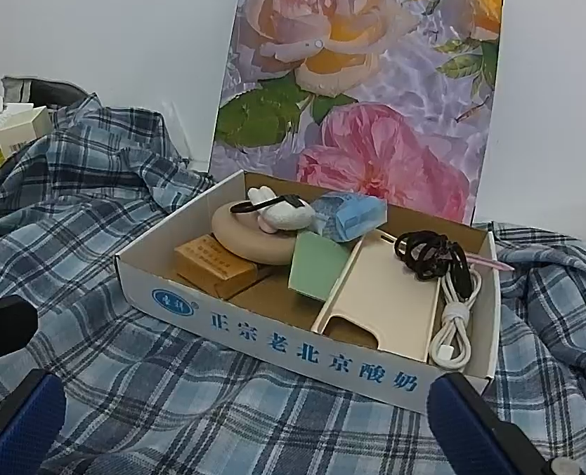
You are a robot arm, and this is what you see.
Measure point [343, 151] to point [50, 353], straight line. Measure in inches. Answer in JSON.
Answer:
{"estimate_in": 13.1}
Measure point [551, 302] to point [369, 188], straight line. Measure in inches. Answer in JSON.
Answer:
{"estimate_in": 8.4}
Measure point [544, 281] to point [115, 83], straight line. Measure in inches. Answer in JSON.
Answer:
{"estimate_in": 24.7}
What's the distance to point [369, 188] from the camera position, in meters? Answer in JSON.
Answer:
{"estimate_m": 0.434}
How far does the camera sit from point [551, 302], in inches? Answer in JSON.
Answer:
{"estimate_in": 11.5}
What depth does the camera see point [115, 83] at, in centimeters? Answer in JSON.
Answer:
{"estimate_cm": 60.6}
